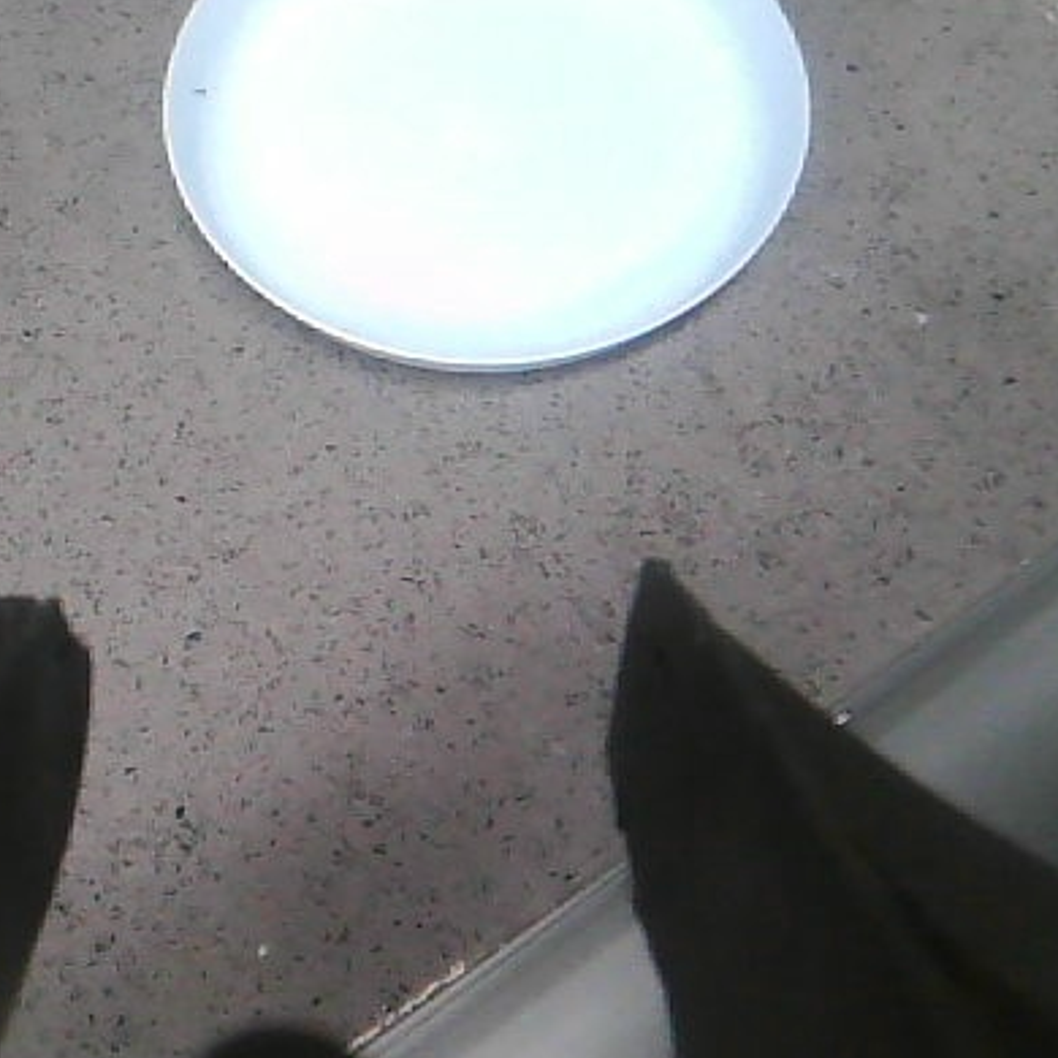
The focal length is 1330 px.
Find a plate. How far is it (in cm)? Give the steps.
Location: (489, 109)
Opposite edges: (161, 116), (809, 116)
Size in the image = 809 - 161 = 648 px
Real size ~ 18.3 cm
Depth = focal length * real size / size in the image = 1330 * 18.3 / 648 = 37.6 cm
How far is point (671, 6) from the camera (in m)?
0.407
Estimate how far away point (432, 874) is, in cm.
30.0
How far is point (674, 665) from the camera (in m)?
0.108
